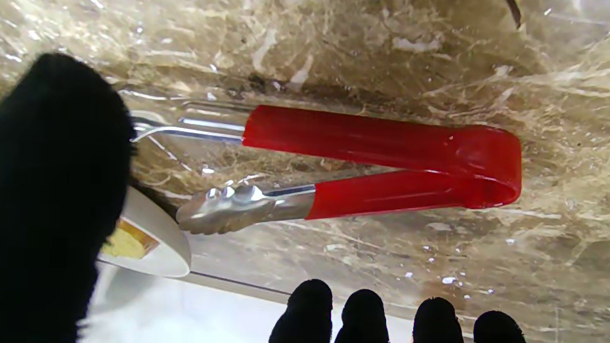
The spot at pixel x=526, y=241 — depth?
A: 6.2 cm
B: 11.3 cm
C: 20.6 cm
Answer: C
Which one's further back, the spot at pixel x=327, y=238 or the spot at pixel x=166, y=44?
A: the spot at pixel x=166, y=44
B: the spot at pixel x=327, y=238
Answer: B
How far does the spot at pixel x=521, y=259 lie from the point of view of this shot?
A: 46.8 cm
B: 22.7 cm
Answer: B
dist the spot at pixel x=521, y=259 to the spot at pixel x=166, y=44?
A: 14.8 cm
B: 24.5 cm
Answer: B
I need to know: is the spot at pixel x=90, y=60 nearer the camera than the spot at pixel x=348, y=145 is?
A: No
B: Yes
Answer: A
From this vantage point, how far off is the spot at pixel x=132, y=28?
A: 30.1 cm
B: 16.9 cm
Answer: B
